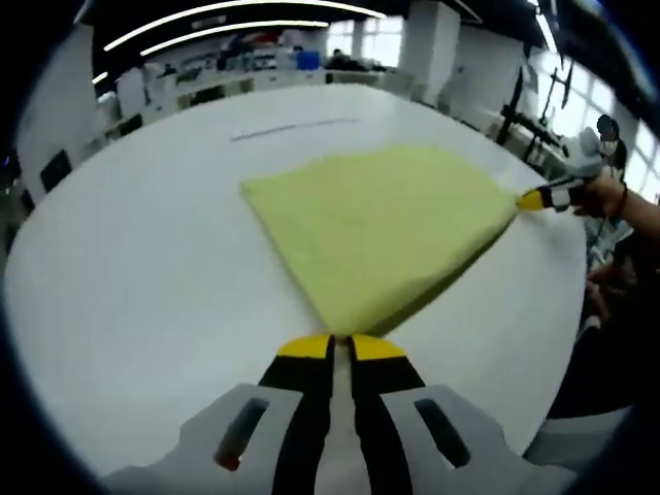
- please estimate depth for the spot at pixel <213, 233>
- 7.4 inches
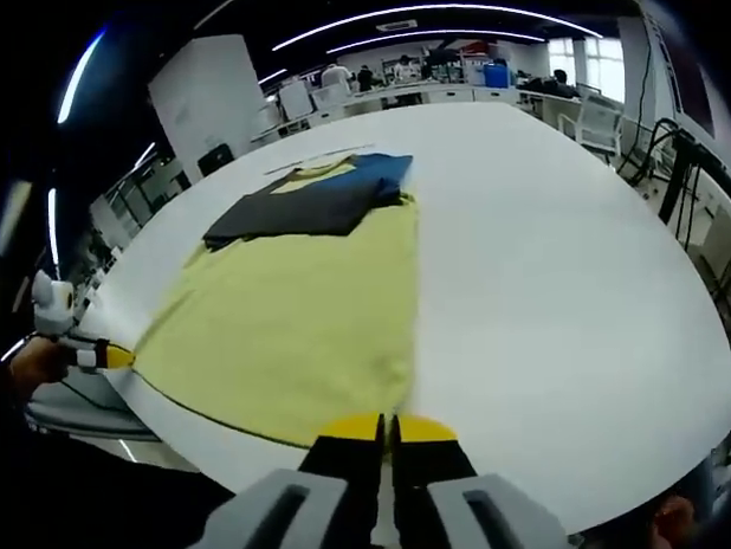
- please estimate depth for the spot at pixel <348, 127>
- 29.5 inches
